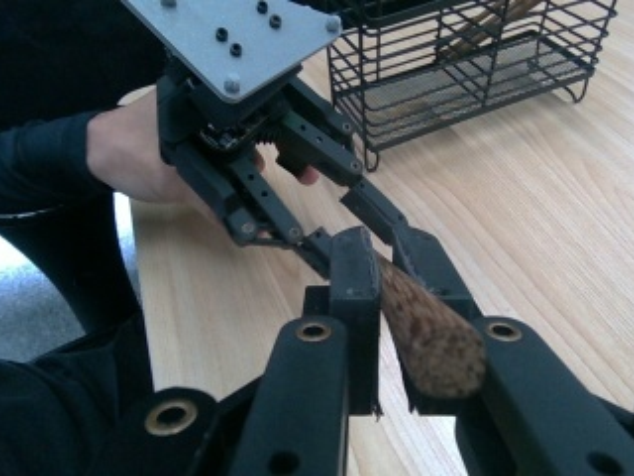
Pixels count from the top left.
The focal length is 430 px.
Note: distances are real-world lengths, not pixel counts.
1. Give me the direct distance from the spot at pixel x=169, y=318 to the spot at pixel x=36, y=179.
127 mm or so.
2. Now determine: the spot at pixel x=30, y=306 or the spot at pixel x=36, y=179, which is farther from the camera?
The more distant is the spot at pixel x=30, y=306.
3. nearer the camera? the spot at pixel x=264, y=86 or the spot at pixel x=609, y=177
The closer one is the spot at pixel x=264, y=86.
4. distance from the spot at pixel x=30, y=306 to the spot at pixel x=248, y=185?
My estimate is 1235 mm.
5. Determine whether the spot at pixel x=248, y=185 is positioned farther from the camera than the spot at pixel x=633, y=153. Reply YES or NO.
NO
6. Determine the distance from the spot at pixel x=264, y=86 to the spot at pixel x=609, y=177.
Approximately 267 mm.
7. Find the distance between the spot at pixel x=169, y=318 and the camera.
276 mm from the camera.
